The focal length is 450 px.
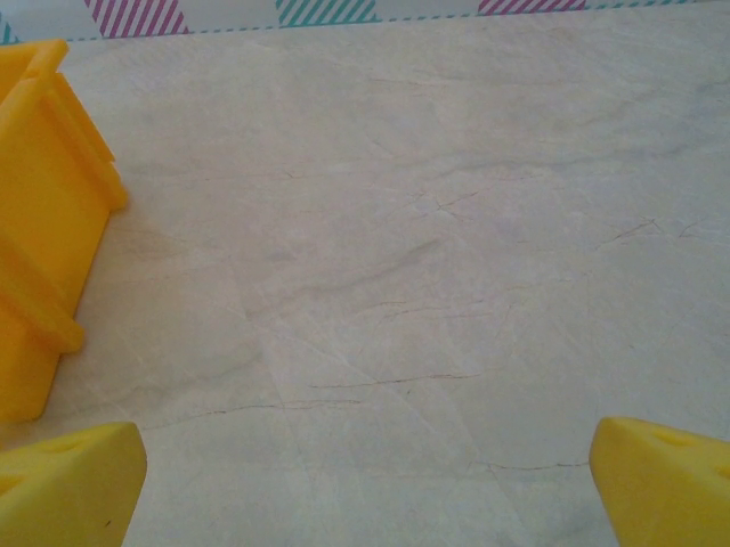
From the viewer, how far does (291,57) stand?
13.57 inches

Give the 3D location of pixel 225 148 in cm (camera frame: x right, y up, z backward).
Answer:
(-8.3, 7.8, -27.7)

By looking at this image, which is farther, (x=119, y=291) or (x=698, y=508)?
(x=119, y=291)

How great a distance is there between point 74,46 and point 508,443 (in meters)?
0.467

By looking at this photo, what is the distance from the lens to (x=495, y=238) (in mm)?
212

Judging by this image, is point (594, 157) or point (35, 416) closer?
point (35, 416)

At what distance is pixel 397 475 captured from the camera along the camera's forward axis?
15.0cm

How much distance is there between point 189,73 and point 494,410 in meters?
0.328

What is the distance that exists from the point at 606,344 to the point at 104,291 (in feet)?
0.730

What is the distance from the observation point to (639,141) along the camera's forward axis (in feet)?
0.810

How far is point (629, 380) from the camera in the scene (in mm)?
163

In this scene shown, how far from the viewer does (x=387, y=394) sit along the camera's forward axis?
169 millimetres

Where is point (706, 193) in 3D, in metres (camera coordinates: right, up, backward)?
(0.171, 0.040, -0.219)

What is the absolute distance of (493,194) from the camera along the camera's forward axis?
9.08 inches

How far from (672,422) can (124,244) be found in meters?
0.252

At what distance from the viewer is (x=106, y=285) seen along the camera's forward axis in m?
0.215

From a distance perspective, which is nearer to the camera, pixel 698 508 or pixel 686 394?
pixel 698 508
